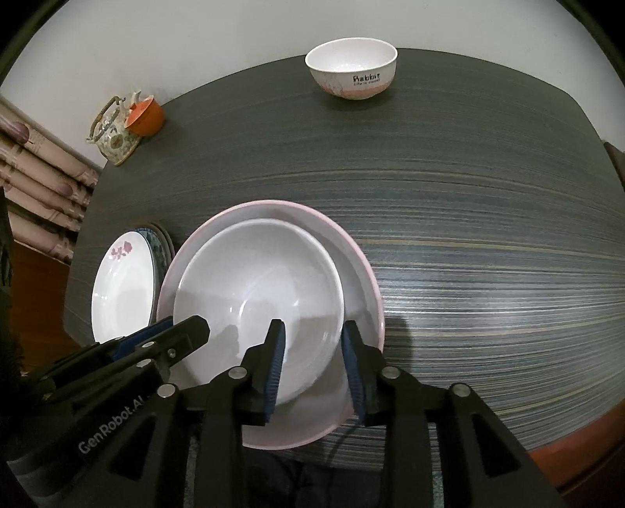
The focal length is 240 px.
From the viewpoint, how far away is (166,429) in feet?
0.156

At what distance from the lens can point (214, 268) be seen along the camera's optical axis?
16.2cm

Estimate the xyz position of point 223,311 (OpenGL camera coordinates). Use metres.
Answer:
(-0.066, -0.034, -0.171)

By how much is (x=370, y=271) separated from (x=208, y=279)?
11.4cm

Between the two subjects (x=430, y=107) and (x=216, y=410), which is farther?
(x=430, y=107)

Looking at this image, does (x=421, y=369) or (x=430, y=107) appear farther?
(x=430, y=107)

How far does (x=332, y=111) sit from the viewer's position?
0.827ft

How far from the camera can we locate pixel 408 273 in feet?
0.605

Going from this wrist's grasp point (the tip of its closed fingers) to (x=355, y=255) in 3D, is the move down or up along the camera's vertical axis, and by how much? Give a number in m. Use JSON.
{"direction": "up", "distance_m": 0.042}

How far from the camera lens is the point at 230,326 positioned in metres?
0.173

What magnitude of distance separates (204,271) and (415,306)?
161mm

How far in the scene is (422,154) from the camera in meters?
0.208

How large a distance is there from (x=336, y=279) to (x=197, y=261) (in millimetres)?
99

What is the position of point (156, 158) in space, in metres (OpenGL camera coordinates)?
(-0.273, 0.188, -0.330)

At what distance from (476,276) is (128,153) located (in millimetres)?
636

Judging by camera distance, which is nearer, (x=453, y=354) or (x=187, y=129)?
(x=453, y=354)

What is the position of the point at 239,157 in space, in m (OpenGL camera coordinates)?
(-0.088, 0.133, -0.266)

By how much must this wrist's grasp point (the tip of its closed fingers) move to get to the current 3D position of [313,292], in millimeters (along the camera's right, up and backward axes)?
(0, 20, -22)

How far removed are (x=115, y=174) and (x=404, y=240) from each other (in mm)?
585

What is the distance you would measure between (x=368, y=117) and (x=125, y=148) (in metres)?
0.495

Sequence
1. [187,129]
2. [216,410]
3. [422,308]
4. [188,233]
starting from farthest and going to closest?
1. [187,129]
2. [188,233]
3. [422,308]
4. [216,410]

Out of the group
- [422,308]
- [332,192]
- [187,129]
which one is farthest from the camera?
[187,129]

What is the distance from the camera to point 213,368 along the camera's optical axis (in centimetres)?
15.4

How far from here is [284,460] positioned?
0.171 metres

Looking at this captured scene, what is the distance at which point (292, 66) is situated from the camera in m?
0.310

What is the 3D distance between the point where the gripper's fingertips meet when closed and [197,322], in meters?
0.071

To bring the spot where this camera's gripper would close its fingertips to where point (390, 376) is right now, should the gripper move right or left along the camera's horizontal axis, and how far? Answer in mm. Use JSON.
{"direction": "right", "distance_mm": 26}
